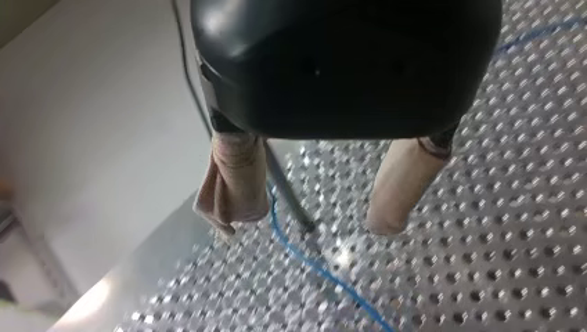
Find the real distance, not the image one, between the point at (x=79, y=284) and the point at (x=51, y=112). Answer in m. Digits only.

0.76

Work out how far the point at (x=155, y=115) is from the point at (x=386, y=306). Answer in m. Digits only.

1.34

How far off is the point at (x=79, y=284) from whoever took this picture, in m? Digits only.

1.22

Pick the farther one: the point at (x=169, y=253) or the point at (x=51, y=112).

point at (x=51, y=112)

Is the point at (x=190, y=162) or the point at (x=133, y=21) the nearer one?

point at (x=190, y=162)

Which is further off, the point at (x=155, y=115) or the point at (x=386, y=306)?

point at (x=155, y=115)

What distance separates the point at (x=169, y=253) from the point at (x=190, y=162), in m? Digits only.

1.00

